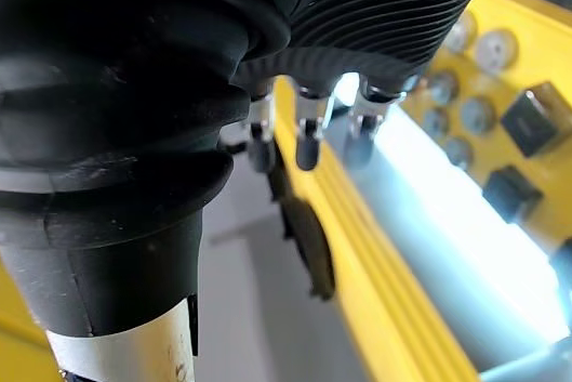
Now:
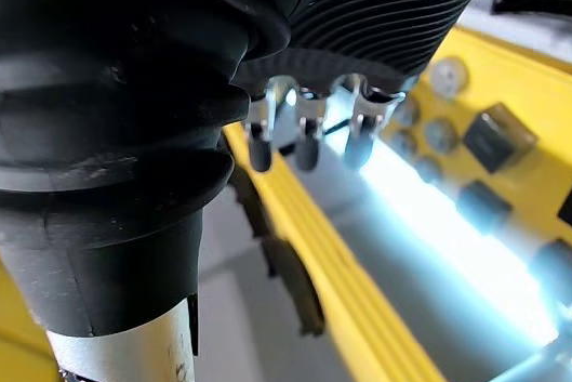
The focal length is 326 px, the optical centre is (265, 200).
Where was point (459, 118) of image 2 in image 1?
[500, 96]
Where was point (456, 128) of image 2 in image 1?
[496, 107]
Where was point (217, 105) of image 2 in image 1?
on the gripper
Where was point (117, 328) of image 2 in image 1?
on the gripper
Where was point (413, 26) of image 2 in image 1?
on the gripper
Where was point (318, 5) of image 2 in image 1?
on the gripper
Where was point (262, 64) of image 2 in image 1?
on the gripper
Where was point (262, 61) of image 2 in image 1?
on the gripper
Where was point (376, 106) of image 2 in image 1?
on the gripper
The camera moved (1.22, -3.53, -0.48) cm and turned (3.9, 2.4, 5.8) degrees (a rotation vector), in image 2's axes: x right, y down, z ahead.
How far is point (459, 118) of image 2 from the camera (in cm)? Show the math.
Same point in image 1: (500, 96)
Lens distortion: small
Without the rotation = (500, 96) rotated by (-3.9, -2.4, -5.8) degrees = (465, 101)
Disparity in y = 101 − 118 = -17 px
Pixels from centre = 101 − 200 = -99 px
Depth = (focal length × move down − pixels from centre × move ahead) ÷ disparity = (326 × (-3.53) − (-99) × (-0.48)) ÷ (-17) = (-1150.78 − 47.52) ÷ (-17) = -1198.3 ÷ (-17) = 70.5 cm
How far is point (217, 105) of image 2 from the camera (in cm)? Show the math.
Same point in image 1: it moves with the camera, so can't triangulate
Depth by eye ≈ 6.4 cm
